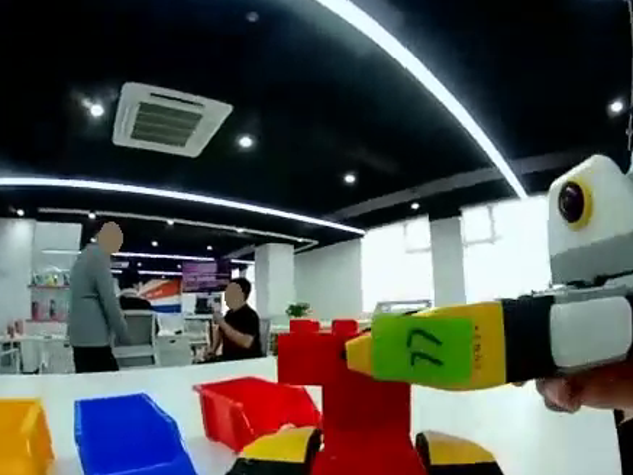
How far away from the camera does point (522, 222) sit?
3676mm

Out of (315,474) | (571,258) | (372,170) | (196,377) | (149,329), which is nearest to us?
(315,474)

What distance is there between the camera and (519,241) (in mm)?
3647

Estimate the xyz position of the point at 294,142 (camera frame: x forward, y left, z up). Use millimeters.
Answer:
(3244, 254, 1039)

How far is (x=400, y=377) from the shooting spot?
73 millimetres

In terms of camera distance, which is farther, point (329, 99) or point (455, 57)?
point (329, 99)

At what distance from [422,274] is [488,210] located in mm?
1466

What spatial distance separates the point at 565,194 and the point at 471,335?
11.8 cm

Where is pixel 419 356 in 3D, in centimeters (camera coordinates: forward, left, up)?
(7.2, -2.7, -3.1)

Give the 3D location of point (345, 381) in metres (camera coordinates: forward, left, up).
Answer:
(0.091, -0.009, -0.046)

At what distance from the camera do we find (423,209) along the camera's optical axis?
15.601 feet

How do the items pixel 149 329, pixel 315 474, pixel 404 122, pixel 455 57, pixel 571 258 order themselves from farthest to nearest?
pixel 404 122, pixel 149 329, pixel 455 57, pixel 571 258, pixel 315 474

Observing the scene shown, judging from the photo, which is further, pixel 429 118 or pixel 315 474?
pixel 429 118

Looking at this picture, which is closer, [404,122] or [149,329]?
[149,329]

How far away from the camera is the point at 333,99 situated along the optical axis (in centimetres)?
258.2

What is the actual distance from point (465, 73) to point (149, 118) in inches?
100.19

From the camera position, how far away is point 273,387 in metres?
0.41

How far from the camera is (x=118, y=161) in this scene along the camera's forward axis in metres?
2.96

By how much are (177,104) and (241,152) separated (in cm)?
131.2

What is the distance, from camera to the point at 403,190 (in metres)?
4.41

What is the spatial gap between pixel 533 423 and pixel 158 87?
2.54 meters

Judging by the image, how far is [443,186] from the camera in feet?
13.01

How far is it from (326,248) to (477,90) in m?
4.27
